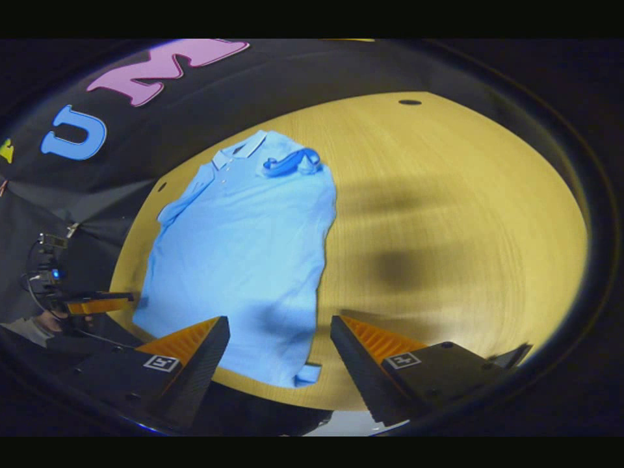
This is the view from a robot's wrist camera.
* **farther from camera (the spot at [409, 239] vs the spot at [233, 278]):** The spot at [233, 278].
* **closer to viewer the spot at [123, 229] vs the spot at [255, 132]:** The spot at [255, 132].
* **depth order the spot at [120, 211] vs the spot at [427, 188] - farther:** The spot at [120, 211].
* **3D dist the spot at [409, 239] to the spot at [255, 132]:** 0.516 m.
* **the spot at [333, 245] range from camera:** 0.233 m.
